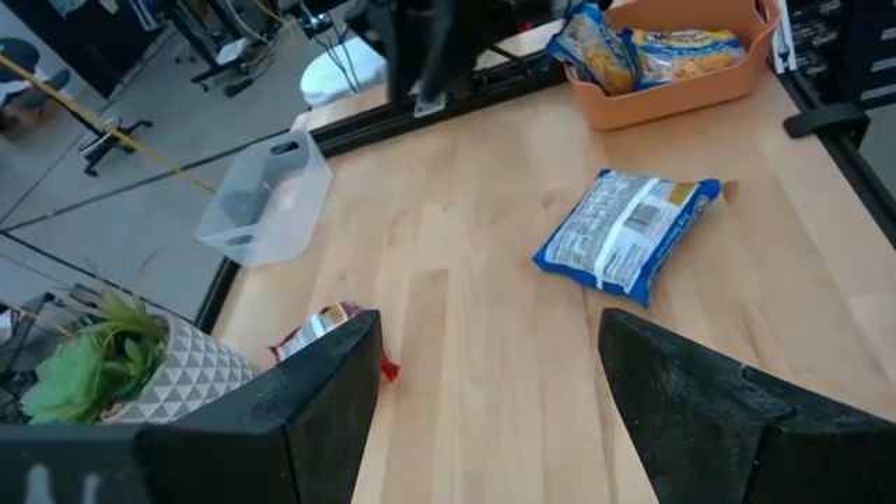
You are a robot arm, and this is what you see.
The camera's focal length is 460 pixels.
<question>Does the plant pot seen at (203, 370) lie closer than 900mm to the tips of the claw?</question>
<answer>yep</answer>
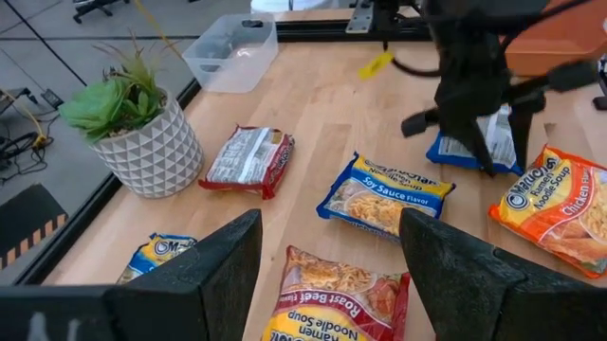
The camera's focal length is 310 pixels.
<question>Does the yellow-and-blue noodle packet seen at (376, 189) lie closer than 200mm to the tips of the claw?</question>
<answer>nope</answer>
